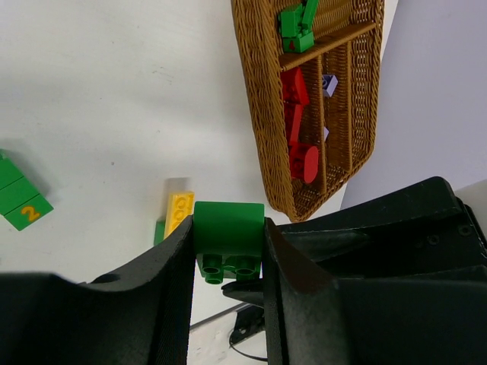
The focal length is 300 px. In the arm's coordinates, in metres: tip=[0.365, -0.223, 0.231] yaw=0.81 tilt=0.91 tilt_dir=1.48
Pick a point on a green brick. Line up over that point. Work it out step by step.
Green brick: at (228, 232)
Spot straight below the gripper: (82, 145)
Error right in the image: about -0.016 m (measured in the arm's xy plane; from this camera angle, the point appears right of the landing spot)
Error up in the image: about 0.005 m (measured in the arm's xy plane; from this camera angle, the point appears below the landing spot)
Image right, in the arm's axes = (cos(yaw), sin(yaw)) = (cos(0.81), sin(0.81)) = (0.689, 0.724)
Image up, in the arm's axes = (-sin(yaw), cos(yaw)) = (-0.724, 0.689)
Move = error right * image right + error up * image up = -0.016 * (0.689, 0.724) + 0.005 * (-0.724, 0.689) = (-0.015, -0.008) m
New position = tip + move = (0.365, -0.223) + (-0.015, -0.008) = (0.350, -0.231) m
Distance to move = sqrt((-0.015)^2 + (-0.008)^2) = 0.017 m
Lined up before moving (within 0.02 m)? 0.017 < 0.02, so yes
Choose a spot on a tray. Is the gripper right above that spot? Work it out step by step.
Tray: at (266, 129)
Spot straight below the gripper: (82, 145)
Error right in the image: about 0.241 m
Error up in the image: about -0.012 m (measured in the arm's xy plane; from this camera angle, the point appears above the landing spot)
Image right, in the arm's axes = (cos(yaw), sin(yaw)) = (cos(0.81), sin(0.81)) = (0.689, 0.724)
Image up, in the arm's axes = (-sin(yaw), cos(yaw)) = (-0.724, 0.689)
Move = error right * image right + error up * image up = 0.241 * (0.689, 0.724) + (-0.012) * (-0.724, 0.689) = (0.175, 0.166) m
New position = tip + move = (0.365, -0.223) + (0.175, 0.166) = (0.540, -0.057) m
Distance to move = sqrt(0.175^2 + 0.166^2) = 0.241 m
Lined up (within 0.02 m)? 0.241 >= 0.02, so no
